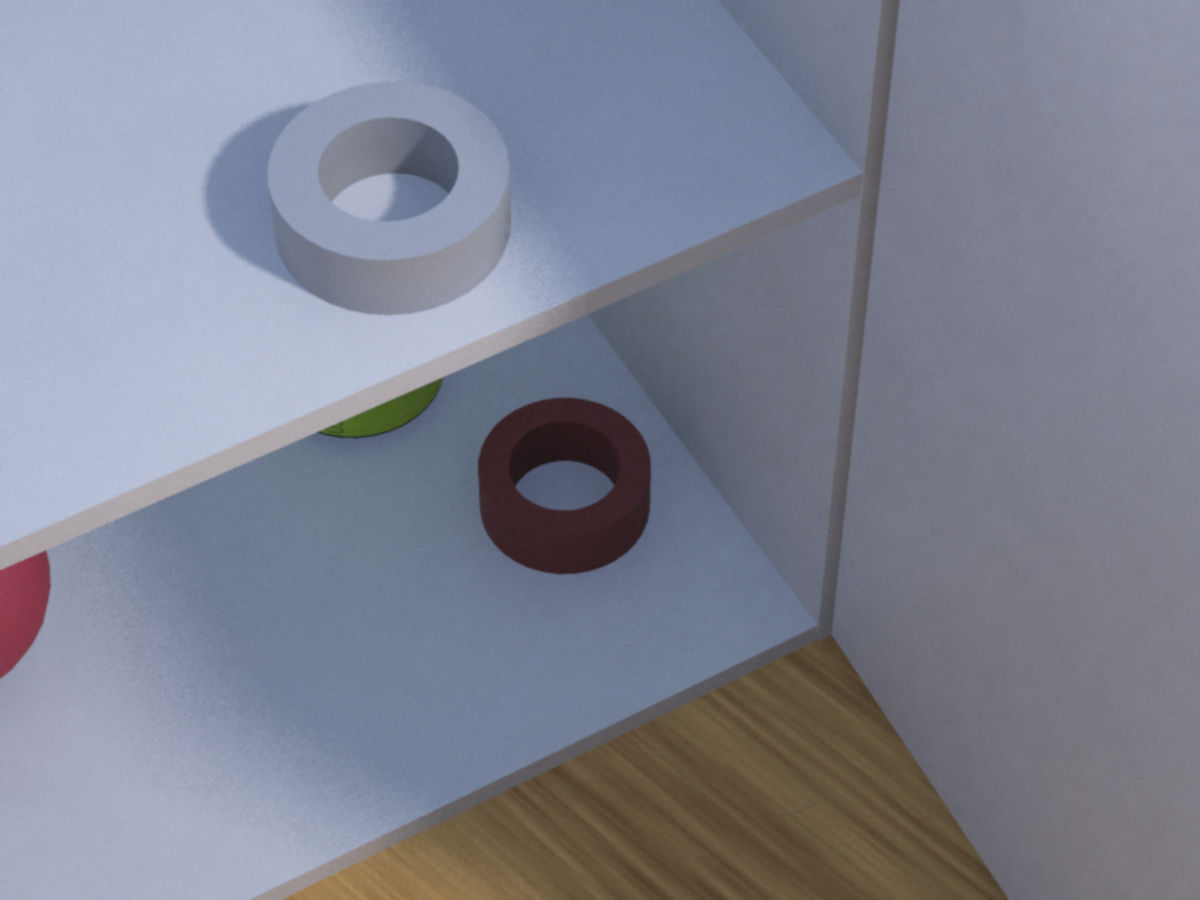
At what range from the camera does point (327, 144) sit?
2.343ft

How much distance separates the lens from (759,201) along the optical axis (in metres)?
0.729

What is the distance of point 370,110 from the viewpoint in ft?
2.365

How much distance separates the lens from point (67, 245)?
721mm

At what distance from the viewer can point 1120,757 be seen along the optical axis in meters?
0.733

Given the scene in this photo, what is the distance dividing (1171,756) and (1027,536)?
0.063m

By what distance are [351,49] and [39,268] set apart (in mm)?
98

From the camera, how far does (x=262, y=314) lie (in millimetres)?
708

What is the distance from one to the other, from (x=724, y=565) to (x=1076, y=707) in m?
0.172

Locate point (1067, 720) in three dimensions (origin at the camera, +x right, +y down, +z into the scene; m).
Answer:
(0.113, 0.065, 0.754)

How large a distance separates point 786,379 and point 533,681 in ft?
0.379

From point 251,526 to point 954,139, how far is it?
0.962ft

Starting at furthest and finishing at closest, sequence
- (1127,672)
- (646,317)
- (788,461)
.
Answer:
1. (646,317)
2. (788,461)
3. (1127,672)

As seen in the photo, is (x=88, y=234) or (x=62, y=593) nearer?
(x=88, y=234)

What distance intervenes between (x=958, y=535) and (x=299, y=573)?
213 mm

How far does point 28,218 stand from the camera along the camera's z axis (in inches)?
28.57

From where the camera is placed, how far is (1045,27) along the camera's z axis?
0.632 meters

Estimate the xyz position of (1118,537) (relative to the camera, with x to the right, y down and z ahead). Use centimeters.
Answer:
(11.4, 1.9, 68.9)

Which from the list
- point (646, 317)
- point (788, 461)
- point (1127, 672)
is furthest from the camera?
point (646, 317)

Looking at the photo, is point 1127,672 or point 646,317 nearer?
point 1127,672

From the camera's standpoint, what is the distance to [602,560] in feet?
2.932

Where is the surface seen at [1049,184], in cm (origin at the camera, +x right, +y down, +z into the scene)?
(9.4, -5.6, 65.6)

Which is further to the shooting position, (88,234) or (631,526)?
(631,526)
